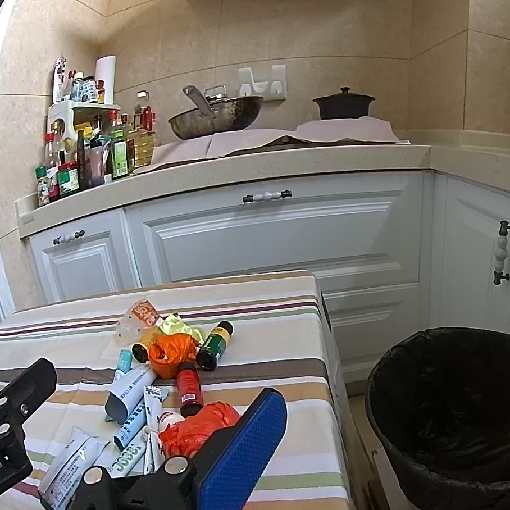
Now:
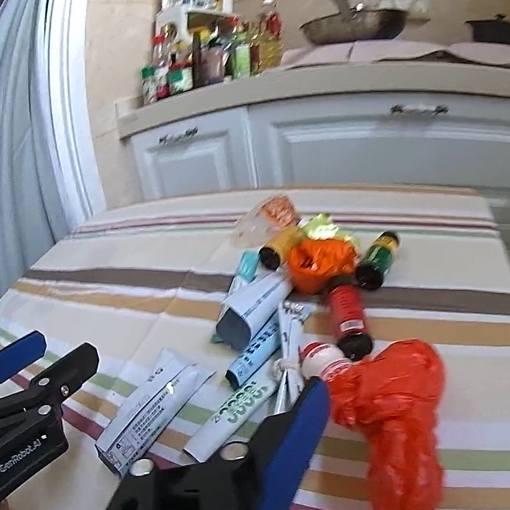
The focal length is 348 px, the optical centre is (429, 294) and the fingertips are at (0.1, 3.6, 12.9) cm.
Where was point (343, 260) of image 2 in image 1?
[187, 350]
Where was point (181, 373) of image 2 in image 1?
[86, 442]
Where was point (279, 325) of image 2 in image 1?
[144, 403]
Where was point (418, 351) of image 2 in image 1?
[217, 408]
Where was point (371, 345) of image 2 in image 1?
[199, 409]
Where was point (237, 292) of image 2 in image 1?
[117, 382]
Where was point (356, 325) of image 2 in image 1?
[191, 397]
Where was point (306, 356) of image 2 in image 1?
[160, 422]
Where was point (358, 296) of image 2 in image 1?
[196, 376]
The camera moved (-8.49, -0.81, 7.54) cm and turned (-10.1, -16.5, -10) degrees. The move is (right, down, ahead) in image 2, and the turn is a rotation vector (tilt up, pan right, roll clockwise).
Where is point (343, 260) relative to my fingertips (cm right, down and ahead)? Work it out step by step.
In image 1: (187, 350)
Lens distortion: too large to triangulate
Depth by eye ≈ 25.7 cm
Right of the camera ≈ -6.5 cm
Down from the camera ≈ -2.6 cm
From the fingertips = (right, down, depth) - fingertips = (-6.5, -2.6, 25.7) - (0.1, 3.6, 12.9) = (-6.6, -6.2, 12.8) cm
Between the fingers? no
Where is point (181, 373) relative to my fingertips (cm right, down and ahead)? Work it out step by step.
In image 1: (86, 442)
Lens distortion: too large to triangulate
Depth by eye ≈ 16.5 cm
Right of the camera ≈ -14.9 cm
Down from the camera ≈ 4.7 cm
From the fingertips = (right, down, depth) - fingertips = (-14.9, 4.7, 16.5) - (0.1, 3.6, 12.9) = (-15.0, 1.1, 3.6) cm
Between the fingers? no
